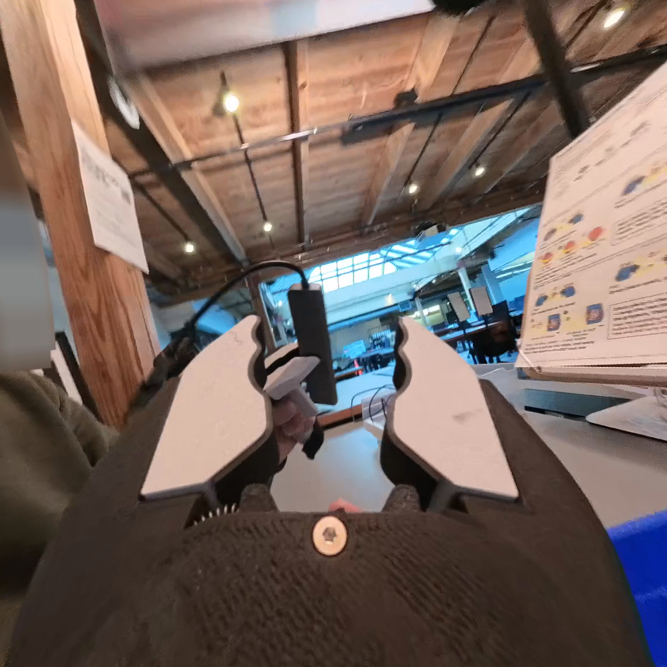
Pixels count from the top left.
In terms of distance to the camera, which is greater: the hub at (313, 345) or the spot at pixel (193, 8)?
spot at pixel (193, 8)

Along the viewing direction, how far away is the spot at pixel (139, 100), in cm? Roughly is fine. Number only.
216

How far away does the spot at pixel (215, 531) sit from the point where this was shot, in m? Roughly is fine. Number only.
0.05

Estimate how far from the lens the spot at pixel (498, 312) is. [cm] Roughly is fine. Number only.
379

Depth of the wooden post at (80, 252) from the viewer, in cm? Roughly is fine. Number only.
91

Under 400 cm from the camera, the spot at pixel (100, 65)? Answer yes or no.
yes

